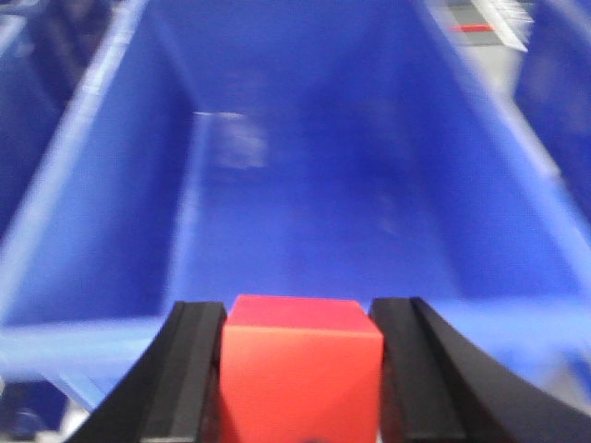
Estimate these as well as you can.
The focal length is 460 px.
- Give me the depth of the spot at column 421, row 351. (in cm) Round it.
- 9 centimeters or so.
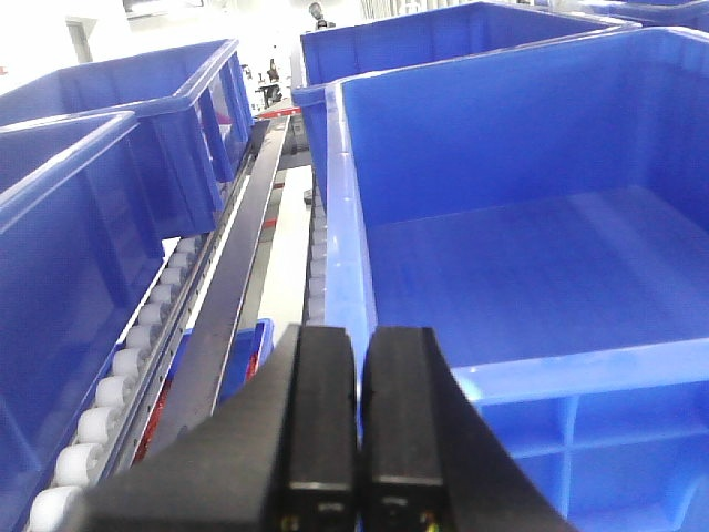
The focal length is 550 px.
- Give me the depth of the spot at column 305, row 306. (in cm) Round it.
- 56 centimeters or so.
